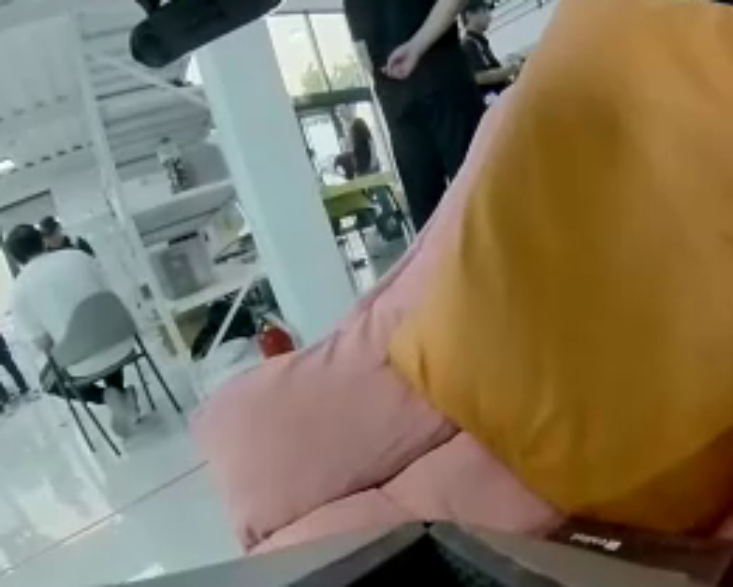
Q1. Checking: how far is the spot at (464,492) from my camera right now? Spell it out.
A1. Thirty-nine centimetres

Q2. what is distance of the spot at (282,279) to the camera
Spell it out.
A2. One hundred sixty-one centimetres

Q3. Is the spot at (518,464) set back farther from the camera than the spot at (332,248)?
A3. No

Q4. Work out how far the spot at (355,492) is from the camera's viewpoint. Spell it out.
A4. Forty-one centimetres

Q5. Can you estimate how far the spot at (518,464) is from the spot at (282,279)? Spell it out.
A5. One hundred thirty-five centimetres

Q6. Between the spot at (153,324) and the spot at (403,116), what's the distance? Spell it out.
A6. Two hundred thirty-two centimetres

Q7. How far from the camera would you say the spot at (403,116) is? Spell it out.
A7. One hundred forty-eight centimetres

